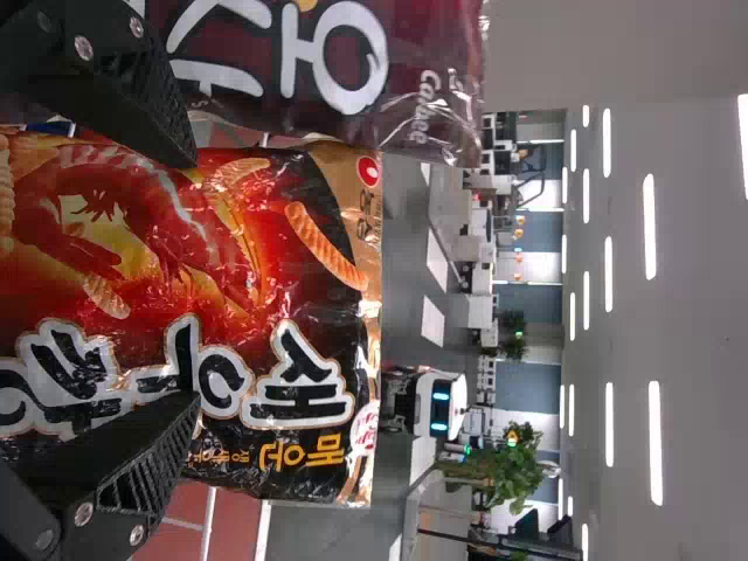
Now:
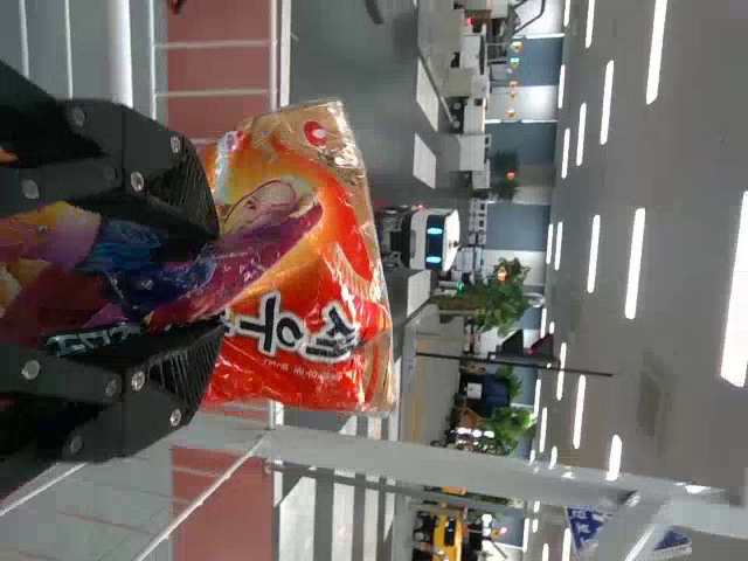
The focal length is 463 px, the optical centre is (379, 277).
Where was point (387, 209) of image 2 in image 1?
[394, 370]
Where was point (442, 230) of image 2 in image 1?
[448, 396]
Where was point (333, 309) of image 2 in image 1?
moved
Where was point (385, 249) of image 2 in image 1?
[388, 412]
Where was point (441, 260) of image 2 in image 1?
[447, 427]
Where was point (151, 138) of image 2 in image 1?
moved
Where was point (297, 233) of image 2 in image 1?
out of view
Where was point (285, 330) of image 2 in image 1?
moved
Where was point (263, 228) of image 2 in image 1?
moved
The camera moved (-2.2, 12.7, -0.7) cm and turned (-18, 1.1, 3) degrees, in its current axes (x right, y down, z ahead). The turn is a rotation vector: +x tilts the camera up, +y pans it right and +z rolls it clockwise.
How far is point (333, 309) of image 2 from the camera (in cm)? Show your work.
In image 1: it moved, so can't triangulate
Depth ≈ 17.0 cm
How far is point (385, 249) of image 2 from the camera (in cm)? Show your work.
In image 1: (388, 412)
Lens distortion: small
Corrected for the turn = (388, 412) rotated by (18, -1.1, -3) degrees = (382, 263)
Disparity in y = 263 - 249 = 14 px
Pixels from centre = 263 - 277 = -14 px
Depth = (focal length · move down - pixels from centre · move ahead) / disparity = (463 · 12.7 - (-14) · (-0.7)) / 14 = (5880.1 - 9.8) / 14 = 5870.3 / 14 = 419.3 cm
